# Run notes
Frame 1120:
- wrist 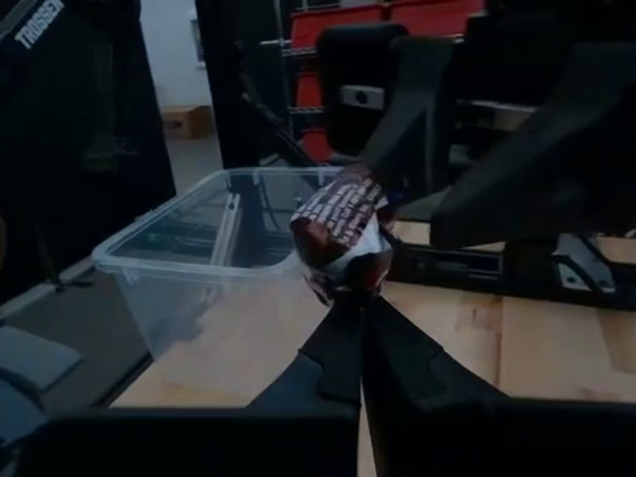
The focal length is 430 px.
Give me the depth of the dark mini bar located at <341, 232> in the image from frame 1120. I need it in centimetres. Looks like 10 cm.
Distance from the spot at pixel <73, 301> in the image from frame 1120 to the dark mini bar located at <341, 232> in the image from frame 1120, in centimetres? About 248 cm.
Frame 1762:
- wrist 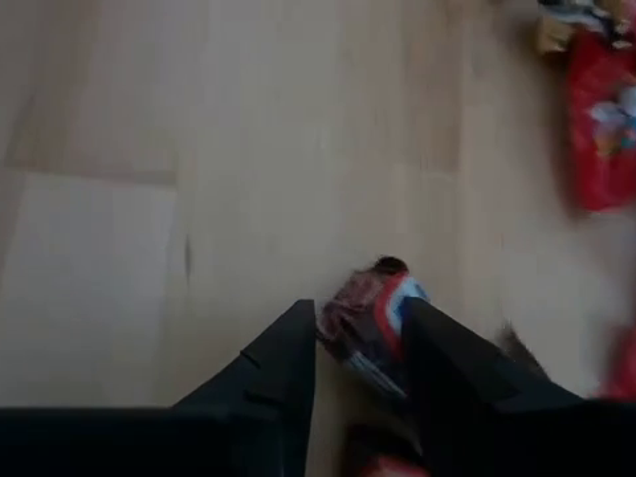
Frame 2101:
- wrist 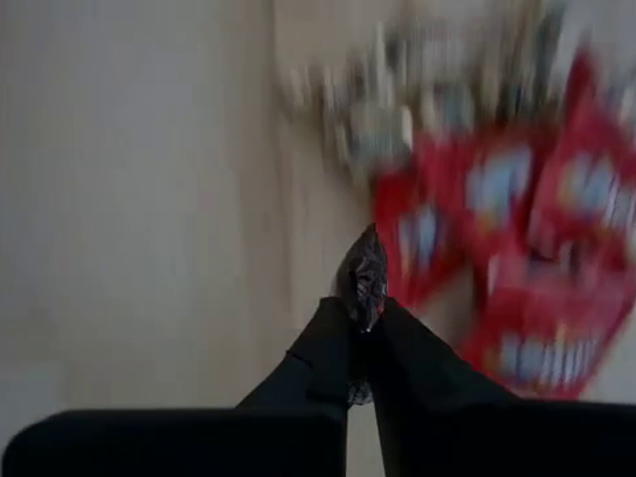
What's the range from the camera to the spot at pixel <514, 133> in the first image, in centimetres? Its depth is about 12 cm.
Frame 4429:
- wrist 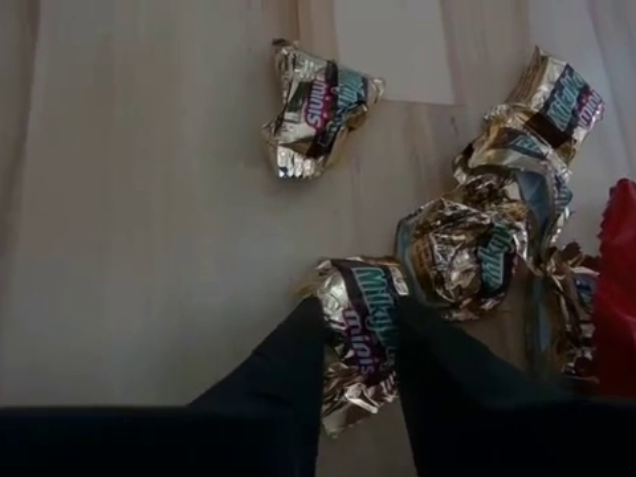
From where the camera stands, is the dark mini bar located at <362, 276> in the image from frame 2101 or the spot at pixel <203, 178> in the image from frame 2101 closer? Should be the dark mini bar located at <362, 276> in the image from frame 2101.
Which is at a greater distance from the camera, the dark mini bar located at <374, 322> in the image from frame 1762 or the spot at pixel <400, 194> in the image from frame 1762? The farther one is the spot at pixel <400, 194> in the image from frame 1762.
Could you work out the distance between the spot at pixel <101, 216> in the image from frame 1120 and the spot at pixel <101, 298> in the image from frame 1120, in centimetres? ~56 cm
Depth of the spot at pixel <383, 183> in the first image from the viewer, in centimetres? 13 cm.
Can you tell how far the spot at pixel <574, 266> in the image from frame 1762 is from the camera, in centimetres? Somewhere near 15 cm.
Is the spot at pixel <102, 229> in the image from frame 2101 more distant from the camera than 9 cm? yes
